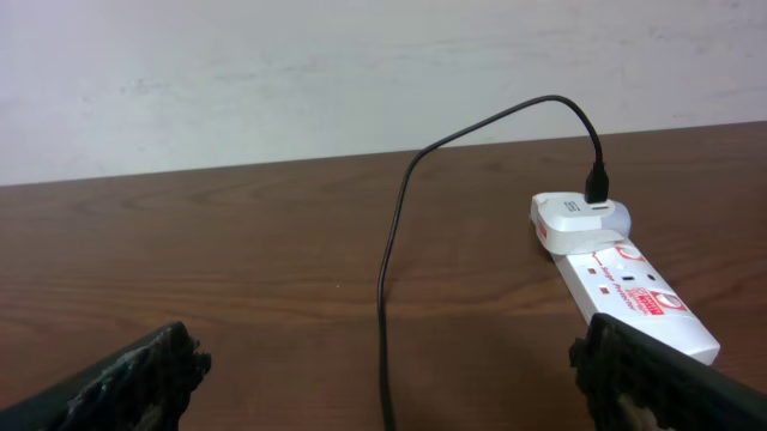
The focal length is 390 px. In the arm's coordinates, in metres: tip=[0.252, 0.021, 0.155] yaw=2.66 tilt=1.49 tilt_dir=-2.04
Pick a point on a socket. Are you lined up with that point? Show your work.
Socket: pixel (629, 291)
Spot straight below the gripper: below the image
Offset right in the image ≈ 0.166 m
Offset up in the image ≈ 0.155 m
Image right, in the arm's axes = (cos(yaw), sin(yaw)) = (cos(2.66), sin(2.66)) = (-0.886, 0.463)
Image up, in the arm's axes = (-sin(yaw), cos(yaw)) = (-0.463, -0.886)
Move = offset right * image right + offset up * image up = 0.166 * (-0.886, 0.463) + 0.155 * (-0.463, -0.886) = (-0.219, -0.060) m
Goal = tip + move = (0.252, 0.021) + (-0.219, -0.060) = (0.033, -0.039) m
Distance to move = sqrt((-0.219)^2 + (-0.060)^2) = 0.227 m
Lined up (within 0.02 m)? 0.227 >= 0.02, so no
